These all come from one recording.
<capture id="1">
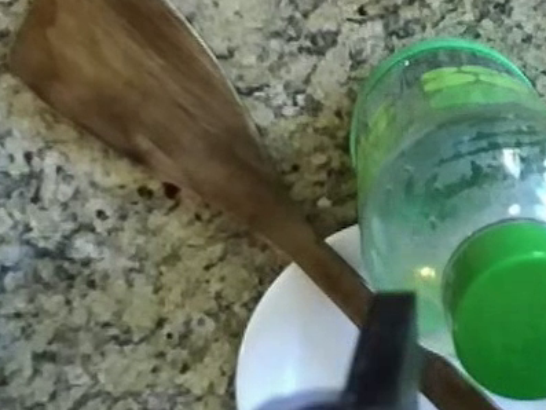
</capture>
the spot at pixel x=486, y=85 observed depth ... 343 mm
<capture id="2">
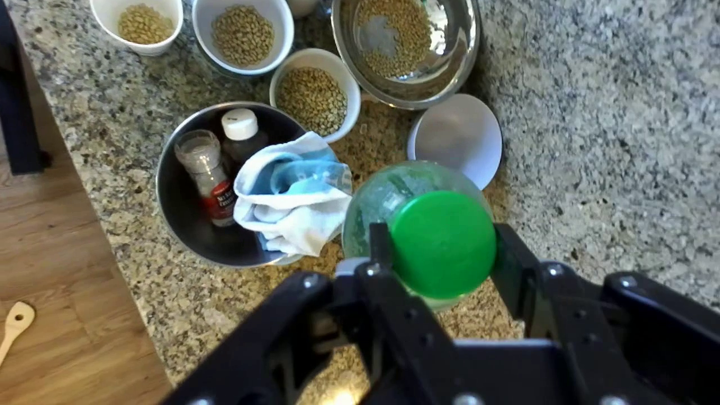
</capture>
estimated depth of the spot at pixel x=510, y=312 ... 143 mm
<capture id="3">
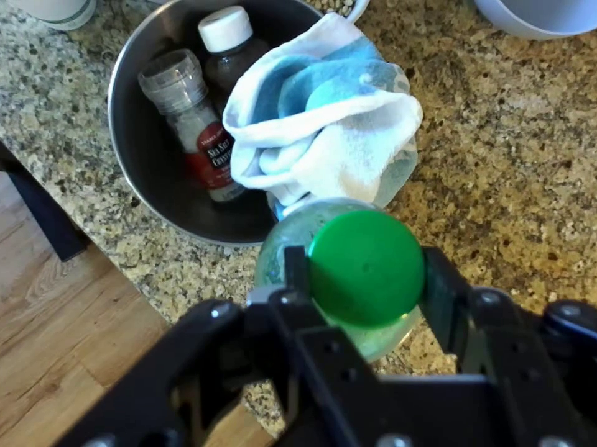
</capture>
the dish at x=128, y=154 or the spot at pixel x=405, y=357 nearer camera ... the dish at x=128, y=154
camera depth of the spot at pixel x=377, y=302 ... 153 mm
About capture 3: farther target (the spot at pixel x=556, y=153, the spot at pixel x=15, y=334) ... the spot at pixel x=15, y=334
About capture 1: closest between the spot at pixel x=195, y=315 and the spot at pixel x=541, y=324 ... the spot at pixel x=541, y=324
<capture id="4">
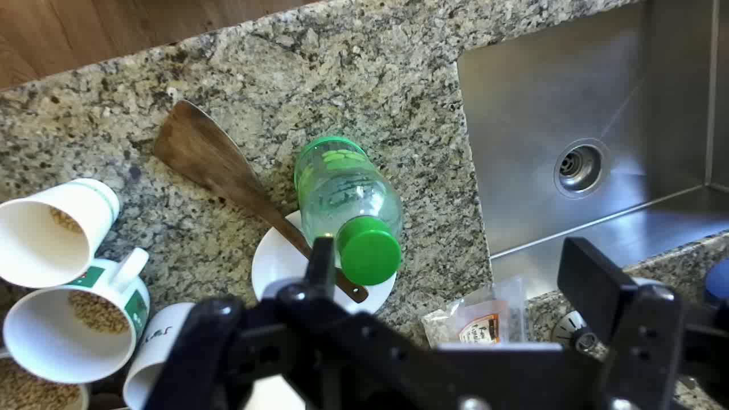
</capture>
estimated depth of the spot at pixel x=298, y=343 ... 114 mm
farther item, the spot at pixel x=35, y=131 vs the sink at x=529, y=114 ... the sink at x=529, y=114
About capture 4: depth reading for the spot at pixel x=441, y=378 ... 75 mm
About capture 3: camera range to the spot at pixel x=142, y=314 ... 1336 mm
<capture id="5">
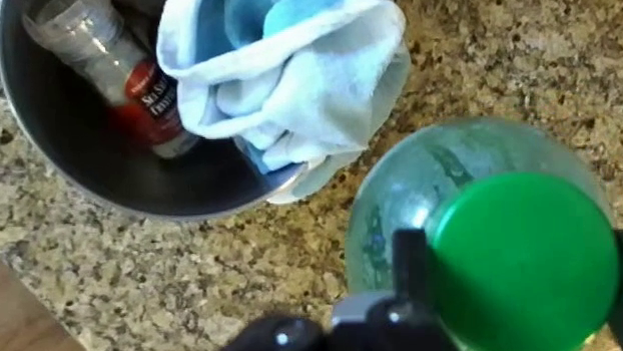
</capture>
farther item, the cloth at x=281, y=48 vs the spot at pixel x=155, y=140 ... the spot at pixel x=155, y=140
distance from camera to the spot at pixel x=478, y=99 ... 612 mm
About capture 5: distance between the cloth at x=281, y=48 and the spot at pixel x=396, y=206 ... 239 mm
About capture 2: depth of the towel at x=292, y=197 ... 468 mm
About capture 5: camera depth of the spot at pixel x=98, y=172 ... 444 mm
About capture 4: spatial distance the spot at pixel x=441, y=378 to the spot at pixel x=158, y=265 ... 517 mm
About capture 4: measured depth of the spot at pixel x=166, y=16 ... 1205 mm
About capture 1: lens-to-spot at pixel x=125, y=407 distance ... 547 mm
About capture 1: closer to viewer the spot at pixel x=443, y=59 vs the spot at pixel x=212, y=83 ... the spot at pixel x=443, y=59
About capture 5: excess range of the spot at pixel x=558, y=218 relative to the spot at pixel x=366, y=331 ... 28 mm
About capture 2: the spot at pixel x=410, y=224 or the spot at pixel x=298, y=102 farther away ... the spot at pixel x=298, y=102
